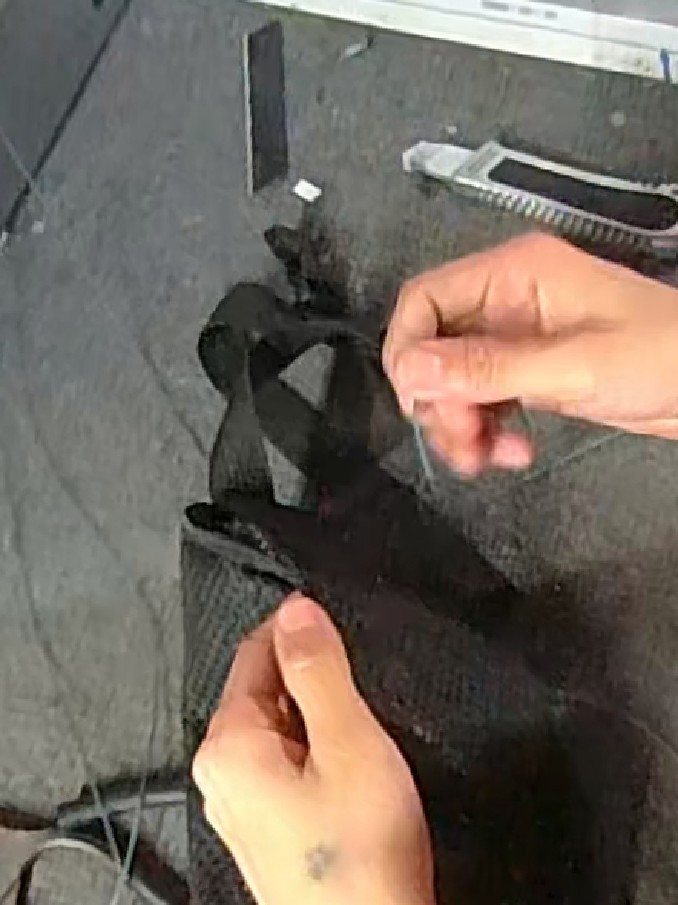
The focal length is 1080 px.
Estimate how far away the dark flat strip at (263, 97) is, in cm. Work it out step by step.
Edge pixels: (263, 24), (269, 189)
True span ~ 8.2 cm
Span in the image = sqrt((269 - 263)**2 + (189 - 24)**2) = 165 px
Depth = focal length * true span / span in the image = 1080 * 8.2 / 165 = 53.7 cm
